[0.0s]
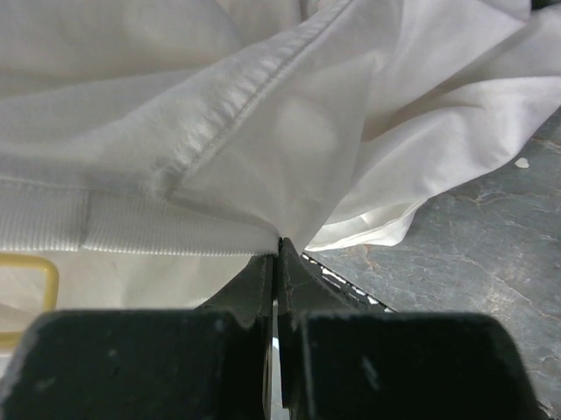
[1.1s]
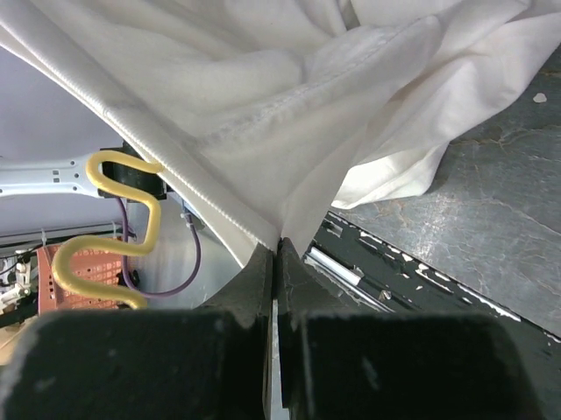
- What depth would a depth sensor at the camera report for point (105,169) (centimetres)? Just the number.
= 44.2
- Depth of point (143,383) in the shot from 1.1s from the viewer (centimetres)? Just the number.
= 3.0
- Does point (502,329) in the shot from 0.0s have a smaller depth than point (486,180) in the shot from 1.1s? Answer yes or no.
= yes
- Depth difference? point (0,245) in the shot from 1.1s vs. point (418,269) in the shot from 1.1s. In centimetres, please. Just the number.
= 35.2
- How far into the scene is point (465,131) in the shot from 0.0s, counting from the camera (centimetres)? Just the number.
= 21.6
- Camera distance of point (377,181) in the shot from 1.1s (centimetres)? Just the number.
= 30.3
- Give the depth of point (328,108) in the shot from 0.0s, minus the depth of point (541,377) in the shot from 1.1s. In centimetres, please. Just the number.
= -4.7
